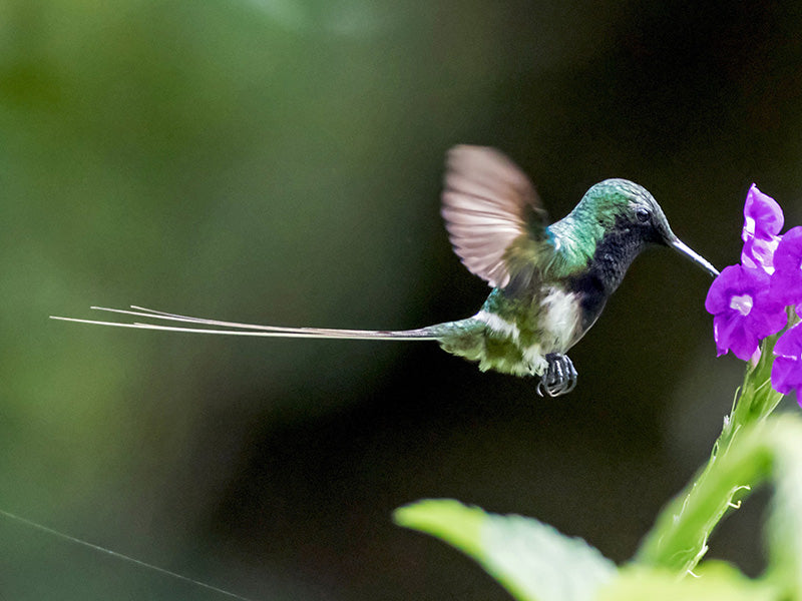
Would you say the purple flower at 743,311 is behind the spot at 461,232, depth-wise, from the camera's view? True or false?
false
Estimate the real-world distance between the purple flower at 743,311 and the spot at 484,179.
~6.1 centimeters
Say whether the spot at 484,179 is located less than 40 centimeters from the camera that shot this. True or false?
true
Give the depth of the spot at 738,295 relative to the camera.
~22.4 centimeters
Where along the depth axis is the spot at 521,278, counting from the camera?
~29.0 centimeters
